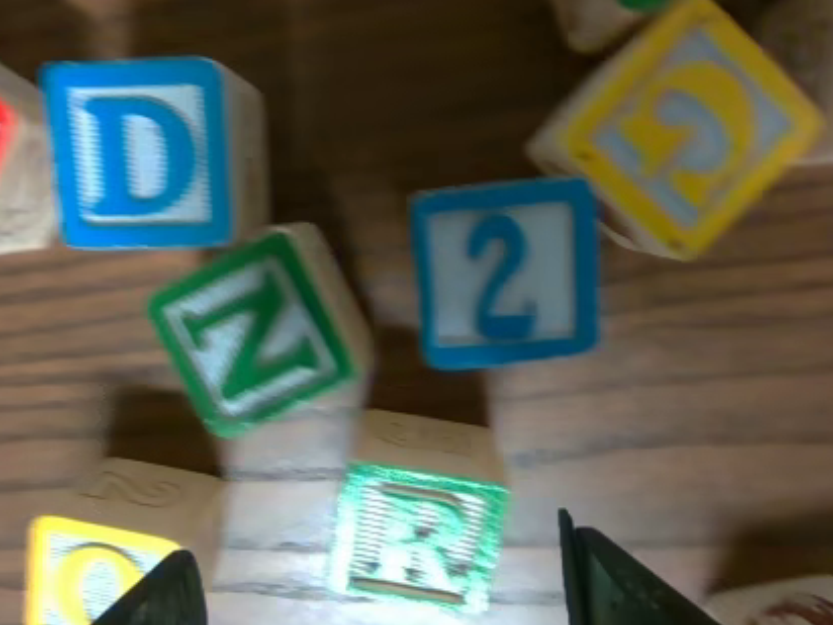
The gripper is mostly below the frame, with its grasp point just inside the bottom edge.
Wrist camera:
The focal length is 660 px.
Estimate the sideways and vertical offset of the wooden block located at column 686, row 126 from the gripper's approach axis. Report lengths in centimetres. right by 5.0 cm, up by 6.2 cm
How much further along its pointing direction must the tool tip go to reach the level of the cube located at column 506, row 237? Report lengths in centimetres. about 3.4 cm
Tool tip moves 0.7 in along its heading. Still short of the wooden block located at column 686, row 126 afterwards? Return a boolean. true
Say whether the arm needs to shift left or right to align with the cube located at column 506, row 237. right
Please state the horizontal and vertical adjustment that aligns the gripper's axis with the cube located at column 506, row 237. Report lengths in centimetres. right by 2.3 cm, up by 4.4 cm
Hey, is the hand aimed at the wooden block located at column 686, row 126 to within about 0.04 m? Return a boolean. false
